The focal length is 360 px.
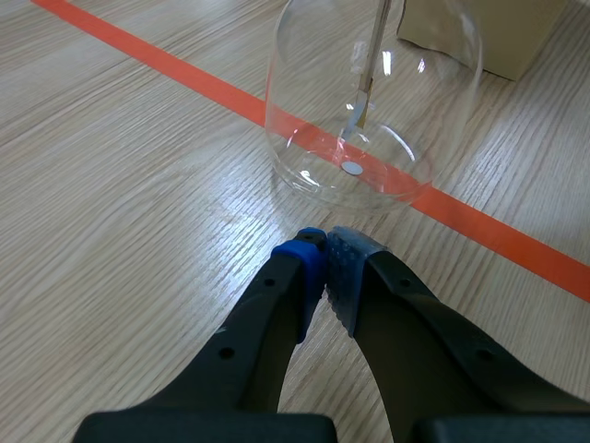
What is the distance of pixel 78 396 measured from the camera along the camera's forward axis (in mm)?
136

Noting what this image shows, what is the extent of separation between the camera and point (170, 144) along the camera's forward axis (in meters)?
0.212

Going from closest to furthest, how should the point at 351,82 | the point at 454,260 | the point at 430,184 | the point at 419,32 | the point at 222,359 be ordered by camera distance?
1. the point at 222,359
2. the point at 454,260
3. the point at 430,184
4. the point at 351,82
5. the point at 419,32

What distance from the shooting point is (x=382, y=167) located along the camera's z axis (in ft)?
0.677

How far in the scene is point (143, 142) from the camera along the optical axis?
212 millimetres

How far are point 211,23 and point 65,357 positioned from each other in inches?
10.36

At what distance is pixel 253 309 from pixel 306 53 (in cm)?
24.1

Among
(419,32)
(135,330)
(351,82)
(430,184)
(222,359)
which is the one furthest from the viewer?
(419,32)

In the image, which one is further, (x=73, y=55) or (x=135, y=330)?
(x=73, y=55)

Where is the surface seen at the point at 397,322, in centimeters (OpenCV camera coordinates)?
(2.3, 2.2, 8.5)

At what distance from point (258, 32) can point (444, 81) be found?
147 mm

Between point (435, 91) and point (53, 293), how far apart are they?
254 mm

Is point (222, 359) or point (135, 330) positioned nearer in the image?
point (222, 359)

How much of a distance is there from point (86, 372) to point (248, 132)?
14.9cm

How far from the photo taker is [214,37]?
0.279 metres

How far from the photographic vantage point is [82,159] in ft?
0.667

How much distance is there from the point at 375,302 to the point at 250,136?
15.1cm

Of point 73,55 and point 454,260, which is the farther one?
point 73,55

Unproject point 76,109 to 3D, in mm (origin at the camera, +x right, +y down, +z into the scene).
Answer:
(-140, -76, 227)

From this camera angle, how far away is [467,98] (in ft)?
0.807

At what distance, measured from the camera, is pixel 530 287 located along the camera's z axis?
0.167 metres

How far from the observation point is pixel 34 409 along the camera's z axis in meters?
0.133

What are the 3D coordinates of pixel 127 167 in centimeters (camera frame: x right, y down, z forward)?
(-9.5, -3.4, 20.1)
